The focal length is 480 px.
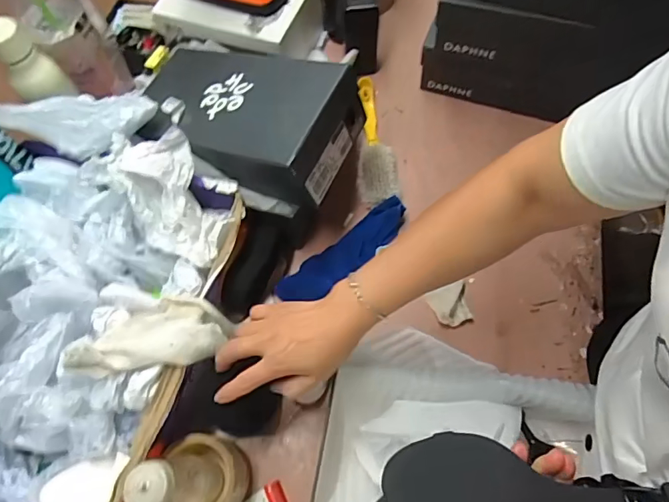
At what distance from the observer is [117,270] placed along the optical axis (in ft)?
1.875

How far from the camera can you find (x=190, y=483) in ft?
1.811

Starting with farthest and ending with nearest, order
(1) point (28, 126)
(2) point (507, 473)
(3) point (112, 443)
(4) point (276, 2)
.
1. (4) point (276, 2)
2. (1) point (28, 126)
3. (3) point (112, 443)
4. (2) point (507, 473)

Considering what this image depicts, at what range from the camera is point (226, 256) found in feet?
1.805

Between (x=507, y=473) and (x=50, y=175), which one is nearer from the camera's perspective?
(x=507, y=473)

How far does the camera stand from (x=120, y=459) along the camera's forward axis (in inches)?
19.48

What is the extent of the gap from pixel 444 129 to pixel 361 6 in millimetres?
226

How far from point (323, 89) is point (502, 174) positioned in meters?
0.263

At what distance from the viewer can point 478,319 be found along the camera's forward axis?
640 mm

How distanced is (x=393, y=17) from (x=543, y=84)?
0.319 meters

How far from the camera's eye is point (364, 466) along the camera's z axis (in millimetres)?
540

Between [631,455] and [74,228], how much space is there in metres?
0.629

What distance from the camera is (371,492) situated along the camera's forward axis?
531mm

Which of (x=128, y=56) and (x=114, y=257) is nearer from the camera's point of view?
(x=114, y=257)

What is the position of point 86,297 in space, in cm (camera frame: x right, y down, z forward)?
(-26.7, 5.0, 53.0)

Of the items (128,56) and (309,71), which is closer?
(309,71)

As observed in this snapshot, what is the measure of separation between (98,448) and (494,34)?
2.252 ft

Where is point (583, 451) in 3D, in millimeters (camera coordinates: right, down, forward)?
(282, 226, 536)

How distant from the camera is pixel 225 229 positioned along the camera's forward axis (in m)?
0.561

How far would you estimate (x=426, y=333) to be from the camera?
2.071 ft

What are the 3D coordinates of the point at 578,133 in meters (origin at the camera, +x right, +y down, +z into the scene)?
(0.173, -0.083, 0.336)

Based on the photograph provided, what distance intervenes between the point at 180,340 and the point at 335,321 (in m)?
0.163

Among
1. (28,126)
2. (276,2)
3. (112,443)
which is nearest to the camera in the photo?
(112,443)
